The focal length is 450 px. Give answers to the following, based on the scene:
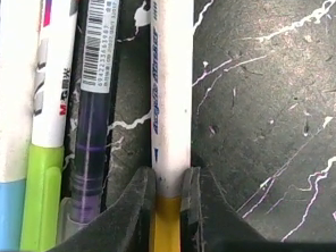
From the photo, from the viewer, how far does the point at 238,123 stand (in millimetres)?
148

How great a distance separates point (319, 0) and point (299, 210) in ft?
0.233

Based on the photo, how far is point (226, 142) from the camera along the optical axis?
5.89 inches

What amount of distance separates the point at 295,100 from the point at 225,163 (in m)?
0.031

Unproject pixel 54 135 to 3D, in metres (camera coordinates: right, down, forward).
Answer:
(-0.036, 0.003, 0.144)

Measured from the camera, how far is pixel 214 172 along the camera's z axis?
149mm

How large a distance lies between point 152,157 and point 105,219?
5.0cm

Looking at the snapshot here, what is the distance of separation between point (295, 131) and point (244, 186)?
2.6cm

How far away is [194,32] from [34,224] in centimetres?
8.1

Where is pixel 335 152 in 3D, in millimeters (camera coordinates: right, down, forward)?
(57, 9, 148)

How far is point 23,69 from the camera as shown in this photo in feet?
0.462

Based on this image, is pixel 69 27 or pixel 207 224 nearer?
pixel 207 224

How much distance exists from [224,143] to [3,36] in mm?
77

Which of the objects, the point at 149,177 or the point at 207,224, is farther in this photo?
the point at 149,177

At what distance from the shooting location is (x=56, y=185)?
0.485 feet

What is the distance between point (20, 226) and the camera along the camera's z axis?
0.153 metres

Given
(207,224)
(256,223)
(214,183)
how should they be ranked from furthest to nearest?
1. (256,223)
2. (214,183)
3. (207,224)

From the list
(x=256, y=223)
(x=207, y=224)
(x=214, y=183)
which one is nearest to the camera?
(x=207, y=224)

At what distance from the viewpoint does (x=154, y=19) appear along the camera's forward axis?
13.3cm

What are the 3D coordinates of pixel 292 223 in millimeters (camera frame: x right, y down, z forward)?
(44, 34, 155)

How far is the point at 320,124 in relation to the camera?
0.479 feet

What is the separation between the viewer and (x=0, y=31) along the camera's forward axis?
0.458ft
